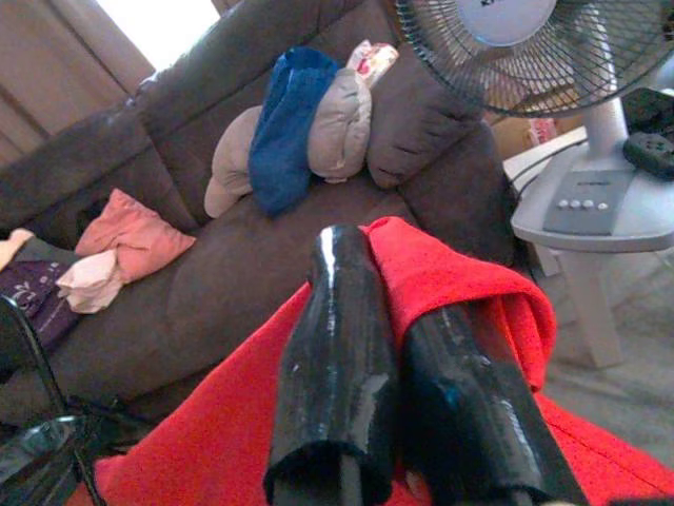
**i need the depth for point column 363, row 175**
1.032 m or so.

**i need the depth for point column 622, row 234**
0.595 m or so.

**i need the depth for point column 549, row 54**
0.499 m or so.

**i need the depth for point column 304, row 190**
1.070 m or so.

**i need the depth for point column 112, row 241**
1.371 m or so.

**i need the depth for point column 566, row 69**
0.501 m or so.

